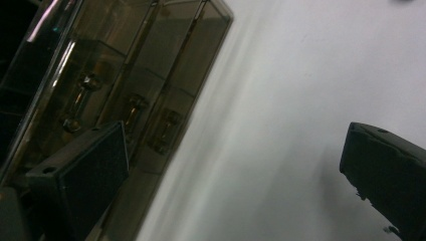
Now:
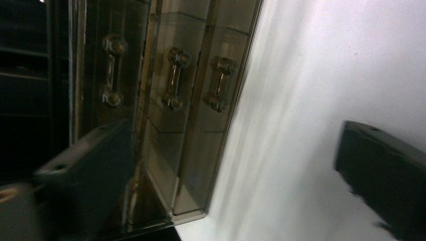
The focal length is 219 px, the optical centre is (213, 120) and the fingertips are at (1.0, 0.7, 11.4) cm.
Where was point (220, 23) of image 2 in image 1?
[175, 84]
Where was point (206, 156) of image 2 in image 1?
[139, 196]
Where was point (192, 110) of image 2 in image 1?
[137, 151]
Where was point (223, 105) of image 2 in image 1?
[165, 149]
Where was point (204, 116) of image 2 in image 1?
[145, 157]
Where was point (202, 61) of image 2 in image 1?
[154, 111]
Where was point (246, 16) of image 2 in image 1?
[195, 84]
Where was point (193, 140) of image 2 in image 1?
[130, 179]
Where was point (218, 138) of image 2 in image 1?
[153, 179]
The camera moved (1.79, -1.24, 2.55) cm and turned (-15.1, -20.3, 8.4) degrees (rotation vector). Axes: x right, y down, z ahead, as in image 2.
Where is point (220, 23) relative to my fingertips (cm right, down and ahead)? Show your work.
In image 1: (175, 84)
Lens distortion: small
Without the rotation = (175, 84) rotated by (15.1, 20.3, -8.4) degrees = (244, 21)
Shift in x = 244 - 220 = 24 px
Pixels from centre = 244 - 213 = 31 px
Depth = (focal length * move right - pixels from centre * move ahead) / shift = (219 * 1.79 - 31 * 2.55) / 24 = (392.01 - 79.05) / 24 = 312.96 / 24 = 13.0 cm
Right of the camera = (x - centre x) * depth / focal length = (220 - 213) * 13.0 / 219 = 0.4 cm
Down from the camera = (y - centre y) * depth / focal length = (23 - 120) * 13.0 / 219 = -5.8 cm
From the fingertips = (right, down, depth) - fingertips = (0.4, -5.8, 13.0) - (1.0, 0.7, 11.4) = (-0.6, -6.5, 1.6) cm
Would the fingertips close on that exact spot? no
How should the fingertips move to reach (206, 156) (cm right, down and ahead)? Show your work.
In image 1: (139, 196)
Lens distortion: small
Without the rotation = (139, 196) rotated by (15.1, 20.3, -8.4) degrees = (228, 137)
Shift in x = 228 - 206 = 22 px
Pixels from centre = 228 - 213 = 15 px
Depth = (focal length * move right - pixels from centre * move ahead) / shift = (219 * 1.79 - 15 * 2.55) / 22 = (392.01 - 38.25) / 22 = 353.76 / 22 = 16.1 cm
Right of the camera = (x - centre x) * depth / focal length = (206 - 213) * 16.1 / 219 = -0.5 cm
Down from the camera = (y - centre y) * depth / focal length = (156 - 120) * 16.1 / 219 = 2.6 cm
From the fingertips = (right, down, depth) - fingertips = (-0.5, 2.6, 16.1) - (1.0, 0.7, 11.4) = (-1.5, 1.9, 4.7) cm
Would the fingertips close on that exact spot? no
